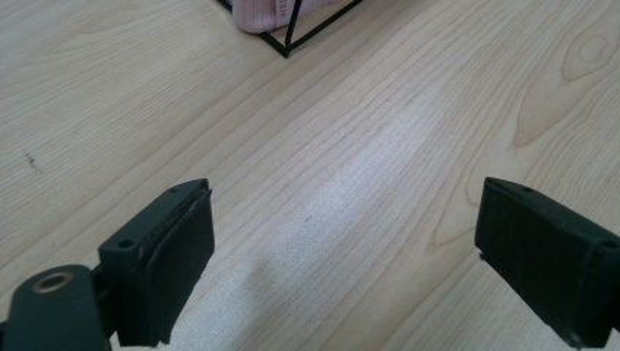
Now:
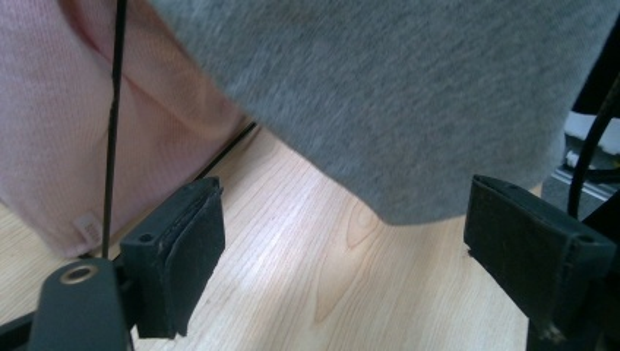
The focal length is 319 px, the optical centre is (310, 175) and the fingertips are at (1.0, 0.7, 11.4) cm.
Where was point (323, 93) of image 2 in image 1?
out of view
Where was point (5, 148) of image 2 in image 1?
out of view
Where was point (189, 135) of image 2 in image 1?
out of view
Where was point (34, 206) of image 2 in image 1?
out of view
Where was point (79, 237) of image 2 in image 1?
[271, 5]
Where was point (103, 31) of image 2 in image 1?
out of view
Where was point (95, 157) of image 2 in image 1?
out of view
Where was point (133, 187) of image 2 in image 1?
out of view
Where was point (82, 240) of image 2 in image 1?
[272, 9]
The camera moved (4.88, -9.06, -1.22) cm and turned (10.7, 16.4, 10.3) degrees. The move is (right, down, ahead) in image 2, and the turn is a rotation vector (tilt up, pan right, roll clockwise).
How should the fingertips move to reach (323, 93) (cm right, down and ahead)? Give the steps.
Match in image 1: out of view, so can't triangulate
Depth by eye ≈ 11.7 cm
Right of the camera = (x - centre x) × depth / focal length = (323 - 310) × 11.7 / 319 = 0.5 cm
Down from the camera = (y - centre y) × depth / focal length = (93 - 175) × 11.7 / 319 = -3.0 cm
Offset = (right, down, depth) - fingertips = (0.5, -3.0, 11.7) - (1.0, 0.7, 11.4) = (-0.5, -3.7, 0.3) cm
Between the fingers? no
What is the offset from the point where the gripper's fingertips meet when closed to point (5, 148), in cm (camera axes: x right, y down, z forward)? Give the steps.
Match in image 1: out of view, so can't triangulate
Depth by eye ≈ 12.2 cm
Right of the camera = (x - centre x) × depth / focal length = (5 - 310) × 12.2 / 319 = -11.7 cm
Down from the camera = (y - centre y) × depth / focal length = (148 - 175) × 12.2 / 319 = -1.0 cm
Offset = (right, down, depth) - fingertips = (-11.7, -1.0, 12.2) - (1.0, 0.7, 11.4) = (-12.7, -1.7, 0.8) cm
Between the fingers? no
